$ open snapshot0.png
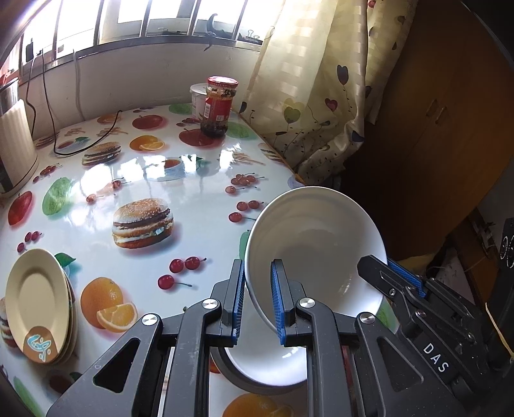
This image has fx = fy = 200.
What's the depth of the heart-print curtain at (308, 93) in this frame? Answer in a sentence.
Judging by eye, the heart-print curtain at (308, 93) is 0.463m from the camera.
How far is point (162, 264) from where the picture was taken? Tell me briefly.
The distance from the camera to point (162, 264) is 0.223m.
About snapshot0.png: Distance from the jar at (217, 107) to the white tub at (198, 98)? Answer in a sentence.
The white tub at (198, 98) and the jar at (217, 107) sit about 0.086m from each other.
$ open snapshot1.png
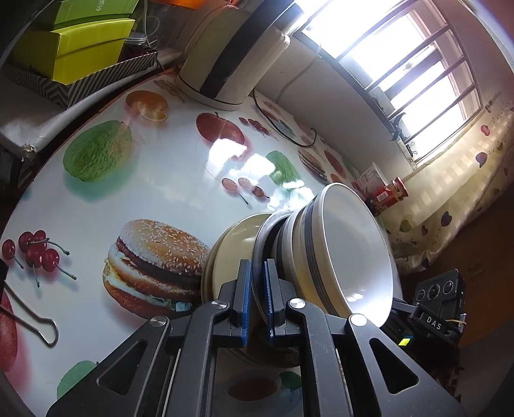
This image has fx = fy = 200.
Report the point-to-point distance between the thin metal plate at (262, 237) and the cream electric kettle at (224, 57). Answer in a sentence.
The estimated distance from the cream electric kettle at (224, 57) to the thin metal plate at (262, 237) is 0.269m.
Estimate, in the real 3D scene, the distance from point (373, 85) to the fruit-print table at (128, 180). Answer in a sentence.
A straight line from point (373, 85) to the fruit-print table at (128, 180) would be 0.675m long.
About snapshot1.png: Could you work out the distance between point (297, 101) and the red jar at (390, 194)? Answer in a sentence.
Taking depth into account, point (297, 101) and the red jar at (390, 194) are 0.384m apart.
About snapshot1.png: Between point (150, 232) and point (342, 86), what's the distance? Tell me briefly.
Between point (150, 232) and point (342, 86), the distance is 0.610m.
